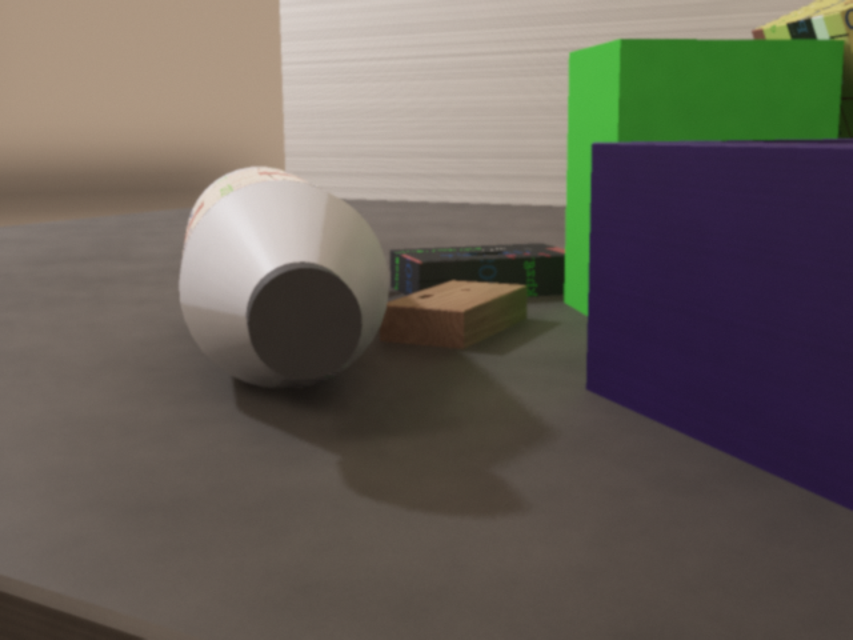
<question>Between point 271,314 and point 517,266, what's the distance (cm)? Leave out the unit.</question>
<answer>26.0</answer>
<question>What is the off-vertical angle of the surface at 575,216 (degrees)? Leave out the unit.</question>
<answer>0</answer>
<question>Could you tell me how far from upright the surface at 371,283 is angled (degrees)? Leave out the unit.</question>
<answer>6</answer>
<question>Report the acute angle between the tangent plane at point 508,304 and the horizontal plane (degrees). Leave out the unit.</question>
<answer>90</answer>
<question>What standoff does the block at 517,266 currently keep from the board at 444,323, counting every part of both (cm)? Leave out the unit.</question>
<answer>2.9</answer>
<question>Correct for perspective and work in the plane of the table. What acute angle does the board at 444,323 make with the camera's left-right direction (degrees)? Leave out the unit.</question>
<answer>64</answer>
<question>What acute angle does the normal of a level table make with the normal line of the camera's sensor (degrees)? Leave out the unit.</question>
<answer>79</answer>
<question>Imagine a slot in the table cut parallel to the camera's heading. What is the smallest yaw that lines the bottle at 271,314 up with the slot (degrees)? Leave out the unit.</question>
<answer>12</answer>
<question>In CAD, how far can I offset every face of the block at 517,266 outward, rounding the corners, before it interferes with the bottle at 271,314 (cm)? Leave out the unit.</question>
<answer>4.4</answer>
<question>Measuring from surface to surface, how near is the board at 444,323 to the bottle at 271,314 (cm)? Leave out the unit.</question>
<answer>1.2</answer>
